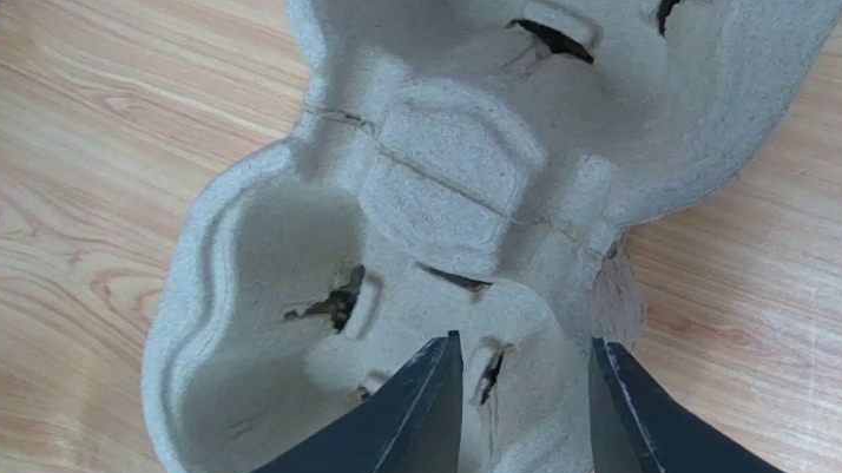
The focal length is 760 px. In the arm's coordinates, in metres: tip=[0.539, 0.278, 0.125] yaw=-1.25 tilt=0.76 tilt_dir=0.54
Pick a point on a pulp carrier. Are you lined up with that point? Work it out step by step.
Pulp carrier: at (489, 113)
Where the gripper would land if lowered vertically: (534, 342)
Gap right in the image ≈ -0.006 m
Gap up in the image ≈ 0.047 m
Image right, in the arm's axes = (cos(yaw), sin(yaw)) = (cos(-1.25), sin(-1.25)) = (0.315, -0.949)
Image up, in the arm's axes = (-sin(yaw), cos(yaw)) = (0.949, 0.315)
Move = gap right × image right + gap up × image up = -0.006 × (0.315, -0.949) + 0.047 × (0.949, 0.315) = (0.043, 0.020) m
Goal = tip + move = (0.539, 0.278) + (0.043, 0.020) = (0.582, 0.298) m
Length of the move = √(0.043² + 0.020²) = 0.047 m
Lined up (within 0.02 m)? 0.047 ≥ 0.02, so no
